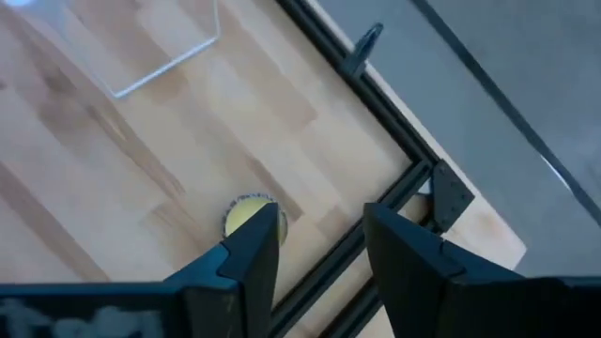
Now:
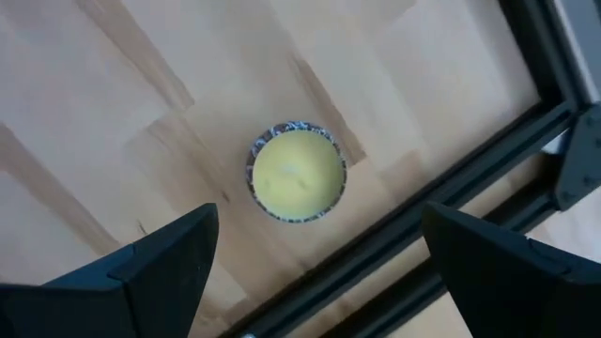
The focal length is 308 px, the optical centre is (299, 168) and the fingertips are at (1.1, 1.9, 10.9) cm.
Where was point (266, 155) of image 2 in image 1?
[233, 214]
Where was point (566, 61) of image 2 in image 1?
[414, 136]
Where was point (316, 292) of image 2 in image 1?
[283, 316]
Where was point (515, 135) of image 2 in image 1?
[398, 185]
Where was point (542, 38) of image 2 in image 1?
[397, 126]
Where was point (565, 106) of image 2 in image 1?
[423, 163]
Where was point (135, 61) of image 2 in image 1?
[146, 170]
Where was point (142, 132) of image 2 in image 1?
[149, 214]
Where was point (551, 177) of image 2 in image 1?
[432, 210]
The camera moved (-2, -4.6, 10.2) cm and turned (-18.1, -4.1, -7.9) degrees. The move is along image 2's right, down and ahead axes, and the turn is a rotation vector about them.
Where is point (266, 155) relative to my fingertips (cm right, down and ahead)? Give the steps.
In image 1: (233, 214)
Lens distortion: small
Corrected for the turn = (233, 214) rotated by (18.1, 4.1, 7.9) degrees = (257, 108)
Parallax in y = 108 - 155 = -47 px
Pixels from centre = 108 - 168 = -60 px
Depth = (focal length · move down - pixels from centre · move ahead) / parallax = (308 · (-4.6) - (-60) · 10.2) / (-47) = (-1416.8 - (-612)) / (-47) = -804.8 / (-47) = 17.1 cm
Right of the camera = (x - centre x) · depth / focal length = (266 - 299) · 17.1 / 308 = -1.8 cm
Down from the camera = (y - centre y) · depth / focal length = (155 - 168) · 17.1 / 308 = -0.7 cm
From the fingertips = (right, down, depth) - fingertips = (-1.8, -0.7, 17.1) - (1.1, 1.9, 10.9) = (-2.9, -2.6, 6.2) cm
Would closing now pinch that exact spot? no
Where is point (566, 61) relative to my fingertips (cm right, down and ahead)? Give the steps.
In image 1: (414, 136)
Lens distortion: small
Corrected for the turn = (414, 136) rotated by (18.1, 4.1, 7.9) degrees = (462, 49)
Parallax in x = 462 - 566 = -104 px
Pixels from centre = 462 - 299 = 163 px
Depth = (focal length · move right - pixels from centre · move ahead) / parallax = (308 · (-2) - 163 · 10.2) / (-104) = (-616 - 1662.6) / (-104) = -2278.6 / (-104) = 21.9 cm
Right of the camera ≈ 19.3 cm
Down from the camera ≈ -7.7 cm
From the fingertips = (right, down, depth) - fingertips = (19.3, -7.7, 21.9) - (1.1, 1.9, 10.9) = (18.2, -9.6, 11.0) cm
Would closing now pinch that exact spot? no
